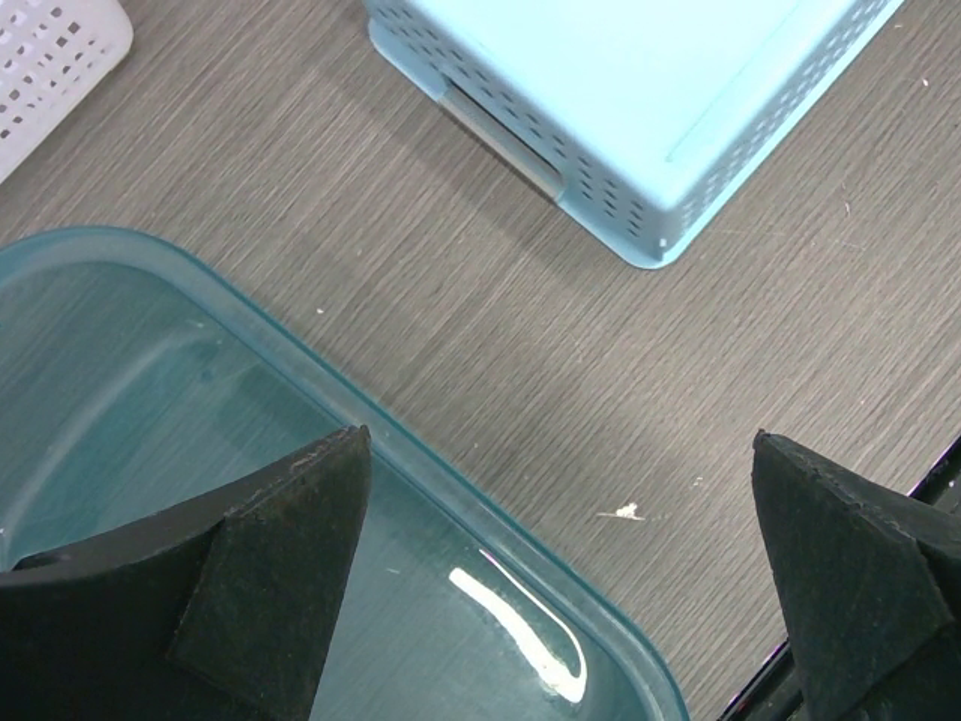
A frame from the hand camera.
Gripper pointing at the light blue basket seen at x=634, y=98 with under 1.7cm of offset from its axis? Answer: no
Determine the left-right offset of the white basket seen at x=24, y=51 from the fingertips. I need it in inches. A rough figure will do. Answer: The off-center distance of the white basket seen at x=24, y=51 from the gripper centerline is 10in left.
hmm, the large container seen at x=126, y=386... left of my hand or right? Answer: To reach the large container seen at x=126, y=386, the hand has to go left.
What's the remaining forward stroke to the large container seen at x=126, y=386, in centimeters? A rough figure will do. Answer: The axial distance from the jaws to the large container seen at x=126, y=386 is 12cm.
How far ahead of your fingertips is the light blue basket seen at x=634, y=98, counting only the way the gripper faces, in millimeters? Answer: Only counting the approach direction, the light blue basket seen at x=634, y=98 is forward of the fingertip plane by 159mm.
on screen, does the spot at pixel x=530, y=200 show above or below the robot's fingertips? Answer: The spot at pixel x=530, y=200 appears above the robot's fingertips in the camera image.
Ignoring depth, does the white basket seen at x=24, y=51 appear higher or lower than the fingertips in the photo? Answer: In the photo, the white basket seen at x=24, y=51 appears higher than the fingertips.
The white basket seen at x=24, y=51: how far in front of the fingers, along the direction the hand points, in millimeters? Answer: In the pointing direction, the distance still to close between the jaws and the white basket seen at x=24, y=51 is 219mm.
